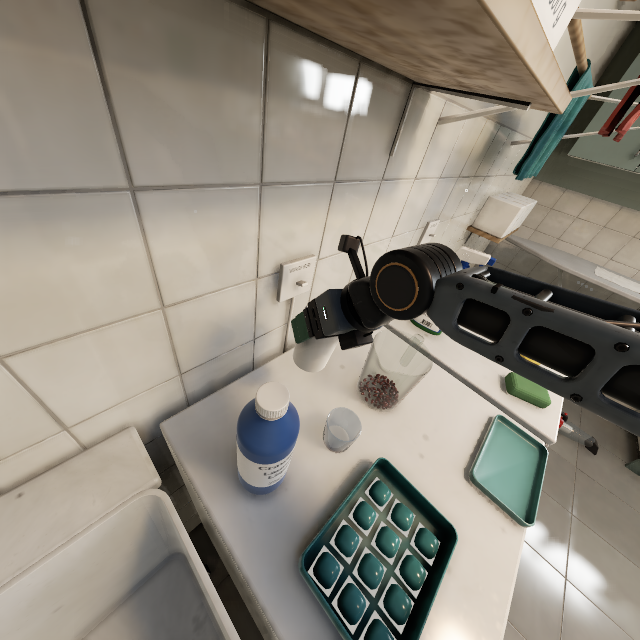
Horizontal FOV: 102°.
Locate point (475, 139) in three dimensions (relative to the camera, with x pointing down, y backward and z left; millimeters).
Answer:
(-530, -751, -456)

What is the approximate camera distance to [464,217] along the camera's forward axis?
1.143 metres

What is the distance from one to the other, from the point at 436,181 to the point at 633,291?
155.1cm

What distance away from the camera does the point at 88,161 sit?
0.221 metres

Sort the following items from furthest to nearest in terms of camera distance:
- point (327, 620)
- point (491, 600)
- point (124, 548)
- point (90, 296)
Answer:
point (124, 548), point (491, 600), point (327, 620), point (90, 296)

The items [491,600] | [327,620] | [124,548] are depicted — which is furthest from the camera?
[124,548]

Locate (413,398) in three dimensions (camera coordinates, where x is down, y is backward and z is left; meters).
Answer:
(0.184, -0.598, -0.219)

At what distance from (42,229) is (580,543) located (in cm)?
212.3

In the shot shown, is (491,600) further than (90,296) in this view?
Yes

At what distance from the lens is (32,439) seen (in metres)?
0.329

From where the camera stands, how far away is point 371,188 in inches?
20.90

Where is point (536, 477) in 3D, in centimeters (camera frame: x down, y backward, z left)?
(31.3, -50.7, -43.0)

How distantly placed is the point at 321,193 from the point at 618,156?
1852 millimetres

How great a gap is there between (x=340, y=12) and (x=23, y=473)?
63.1 centimetres

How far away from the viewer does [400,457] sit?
488 millimetres

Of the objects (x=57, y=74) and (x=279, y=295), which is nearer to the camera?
(x=57, y=74)

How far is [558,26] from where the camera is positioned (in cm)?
22.8

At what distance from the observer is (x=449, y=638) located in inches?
12.85

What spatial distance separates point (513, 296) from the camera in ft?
0.593

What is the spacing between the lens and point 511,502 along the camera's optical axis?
0.464m

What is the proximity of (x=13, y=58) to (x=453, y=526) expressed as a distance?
26.44 inches

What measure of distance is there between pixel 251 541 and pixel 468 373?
627 mm
